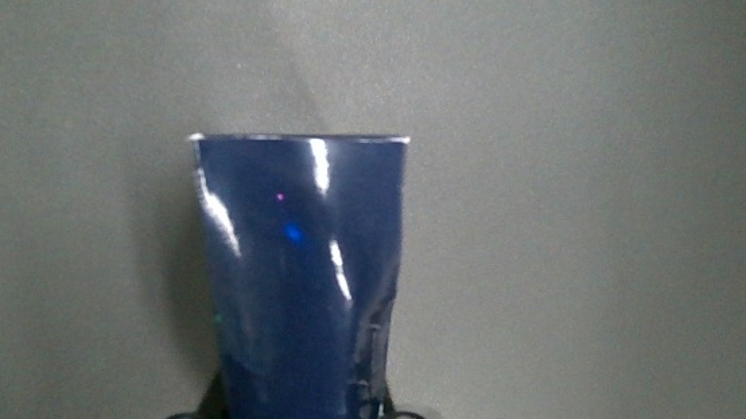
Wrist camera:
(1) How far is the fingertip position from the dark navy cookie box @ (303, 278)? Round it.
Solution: 0.07 m
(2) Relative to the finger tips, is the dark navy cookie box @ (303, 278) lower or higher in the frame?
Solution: higher
